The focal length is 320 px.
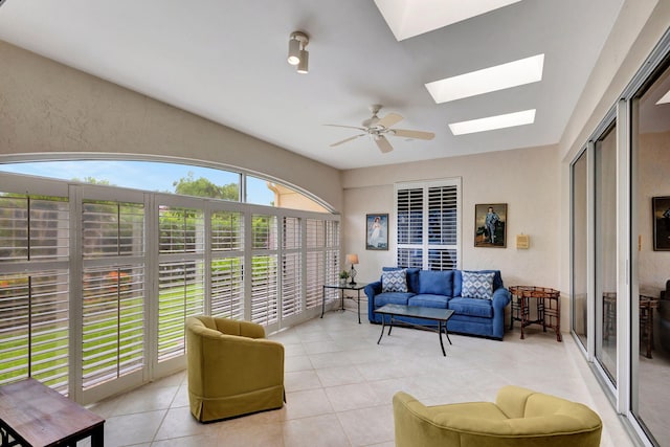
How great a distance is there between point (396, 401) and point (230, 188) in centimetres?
355

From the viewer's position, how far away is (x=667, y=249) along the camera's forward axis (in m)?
1.64

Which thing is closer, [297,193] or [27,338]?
[27,338]

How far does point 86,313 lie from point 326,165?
4.57 metres

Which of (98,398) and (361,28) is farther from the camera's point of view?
(98,398)

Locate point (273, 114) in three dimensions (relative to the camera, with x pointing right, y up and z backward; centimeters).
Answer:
(-70, 125, -368)

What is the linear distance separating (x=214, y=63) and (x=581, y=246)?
445 centimetres

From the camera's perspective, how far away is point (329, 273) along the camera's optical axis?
6488 millimetres

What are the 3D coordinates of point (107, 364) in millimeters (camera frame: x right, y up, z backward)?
(-2034, -1262, -2865)

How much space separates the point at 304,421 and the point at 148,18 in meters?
3.11

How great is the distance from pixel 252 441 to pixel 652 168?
122 inches

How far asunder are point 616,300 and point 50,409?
3764mm

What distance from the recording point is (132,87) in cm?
300

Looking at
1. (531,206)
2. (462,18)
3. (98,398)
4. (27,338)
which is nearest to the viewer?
(462,18)

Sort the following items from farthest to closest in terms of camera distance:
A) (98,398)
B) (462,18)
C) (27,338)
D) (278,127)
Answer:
(278,127), (98,398), (27,338), (462,18)

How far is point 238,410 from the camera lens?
265 centimetres

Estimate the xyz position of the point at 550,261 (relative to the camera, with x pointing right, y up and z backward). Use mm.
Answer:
(3366, -590, -5020)

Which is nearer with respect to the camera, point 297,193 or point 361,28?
point 361,28

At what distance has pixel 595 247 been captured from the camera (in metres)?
3.19

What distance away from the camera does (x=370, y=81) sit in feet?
9.39

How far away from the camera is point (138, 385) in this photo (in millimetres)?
3146

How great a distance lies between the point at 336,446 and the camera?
7.52 ft

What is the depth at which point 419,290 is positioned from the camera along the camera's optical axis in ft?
18.7
